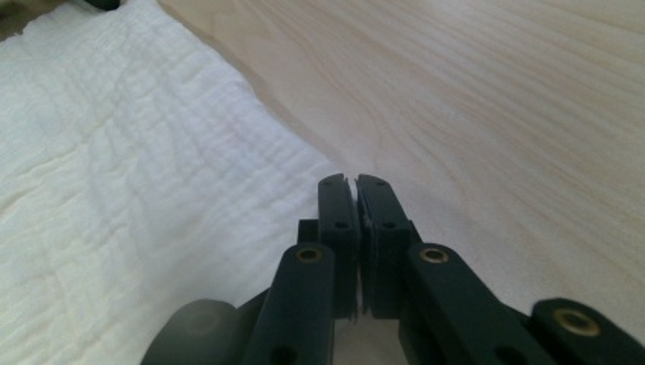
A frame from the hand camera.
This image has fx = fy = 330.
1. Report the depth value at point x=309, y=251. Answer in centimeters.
About 7.0cm
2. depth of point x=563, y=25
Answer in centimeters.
About 13.5cm
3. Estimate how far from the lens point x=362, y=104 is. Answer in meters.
About 0.137m
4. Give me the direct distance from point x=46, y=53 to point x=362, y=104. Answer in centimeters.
About 22.4cm
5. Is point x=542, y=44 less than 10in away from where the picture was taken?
Yes
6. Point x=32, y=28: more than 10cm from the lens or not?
Yes
